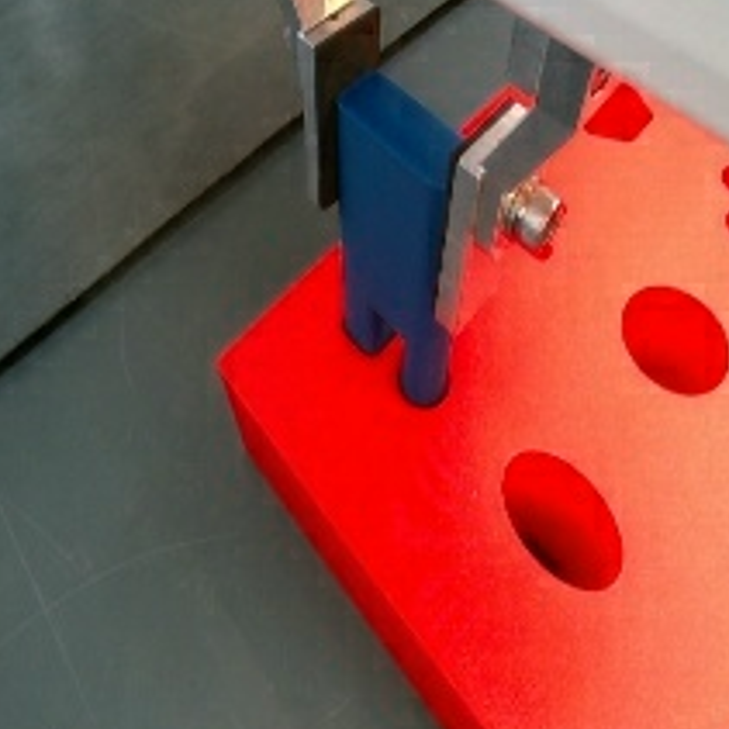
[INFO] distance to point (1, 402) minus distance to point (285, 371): 2 inches
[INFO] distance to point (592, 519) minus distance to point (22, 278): -3 inches
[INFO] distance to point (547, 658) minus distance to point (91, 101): -4 inches
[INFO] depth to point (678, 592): 6 inches
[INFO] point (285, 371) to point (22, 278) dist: 6 inches
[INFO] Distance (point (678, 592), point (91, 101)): 11 inches
